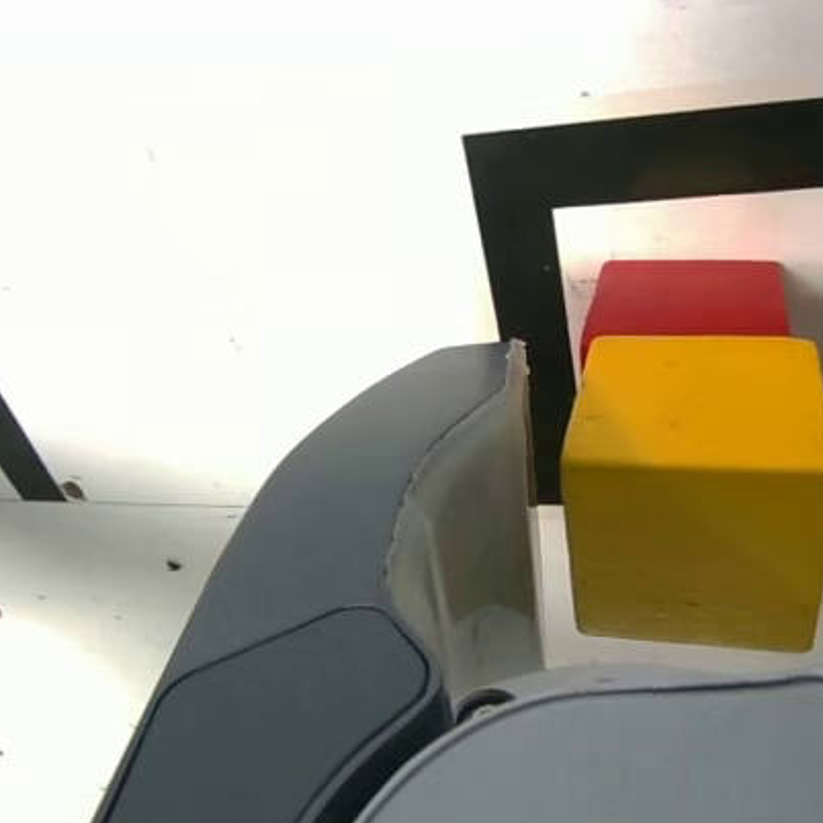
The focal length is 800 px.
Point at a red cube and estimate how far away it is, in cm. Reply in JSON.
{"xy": [641, 295], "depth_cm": 17.1}
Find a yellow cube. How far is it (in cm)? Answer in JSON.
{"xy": [701, 473], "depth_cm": 11.8}
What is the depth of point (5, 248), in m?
0.222
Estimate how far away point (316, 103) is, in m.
0.179
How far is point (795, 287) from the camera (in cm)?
18.1
